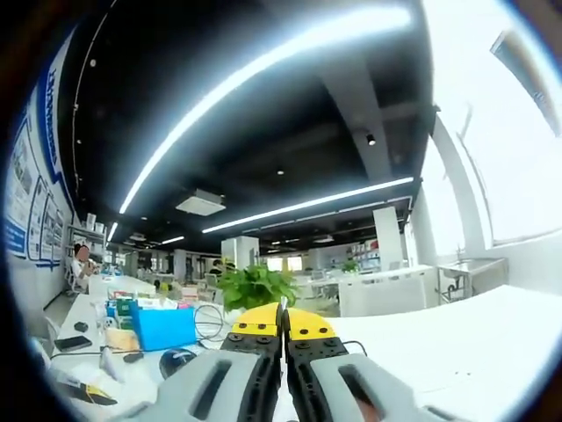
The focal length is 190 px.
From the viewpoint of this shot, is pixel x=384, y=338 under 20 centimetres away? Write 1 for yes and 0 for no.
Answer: 0
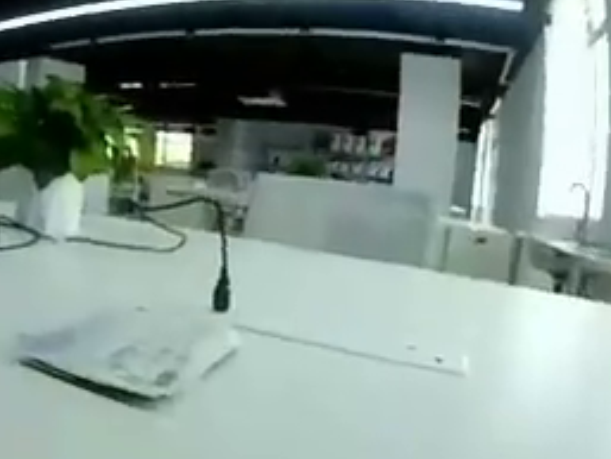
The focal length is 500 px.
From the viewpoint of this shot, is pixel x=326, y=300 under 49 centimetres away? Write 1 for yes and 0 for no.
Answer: 0
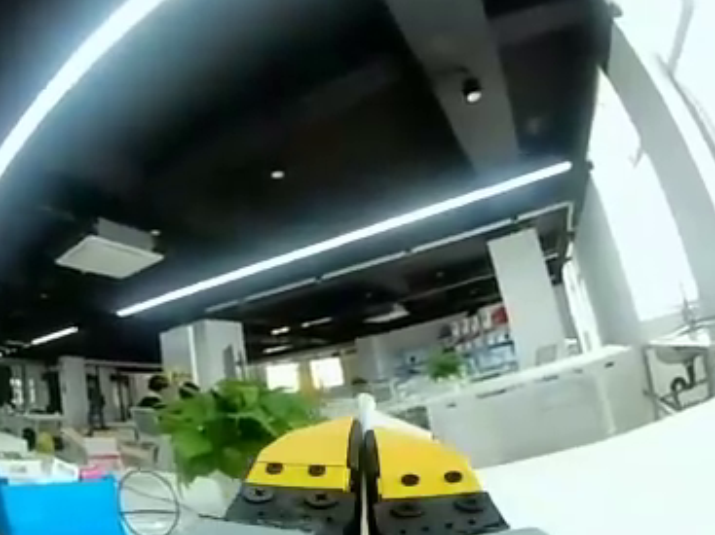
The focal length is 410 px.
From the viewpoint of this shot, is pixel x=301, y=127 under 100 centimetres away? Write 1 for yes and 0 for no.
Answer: 0
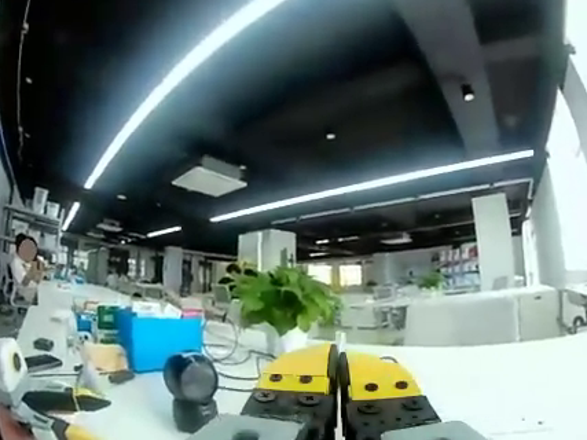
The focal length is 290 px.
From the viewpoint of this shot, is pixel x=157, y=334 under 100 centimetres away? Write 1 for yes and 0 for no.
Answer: 1
